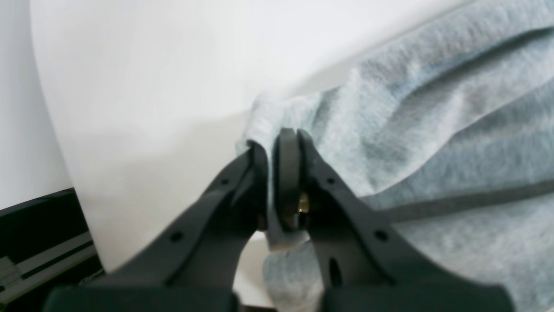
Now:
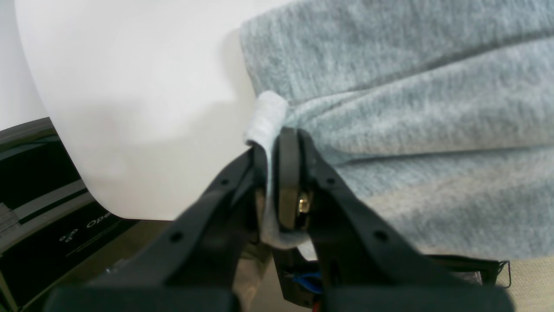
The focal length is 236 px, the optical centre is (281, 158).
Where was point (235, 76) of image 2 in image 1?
hidden
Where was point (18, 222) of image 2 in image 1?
[21, 276]
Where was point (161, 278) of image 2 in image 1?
on the gripper
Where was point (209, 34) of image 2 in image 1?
[228, 149]
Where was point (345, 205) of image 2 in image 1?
on the gripper
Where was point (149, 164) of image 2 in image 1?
hidden
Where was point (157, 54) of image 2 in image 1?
[186, 157]
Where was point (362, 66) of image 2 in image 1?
hidden
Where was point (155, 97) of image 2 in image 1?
[179, 187]
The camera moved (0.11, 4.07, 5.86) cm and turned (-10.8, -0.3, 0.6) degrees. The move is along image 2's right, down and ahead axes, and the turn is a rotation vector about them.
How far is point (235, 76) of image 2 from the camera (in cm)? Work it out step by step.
Same point in image 1: hidden, so can't triangulate
Depth ≈ 19.0 cm
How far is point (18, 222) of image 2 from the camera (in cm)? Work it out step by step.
Same point in image 1: (21, 276)
Lens distortion: too large to triangulate
Depth ≈ 65.0 cm
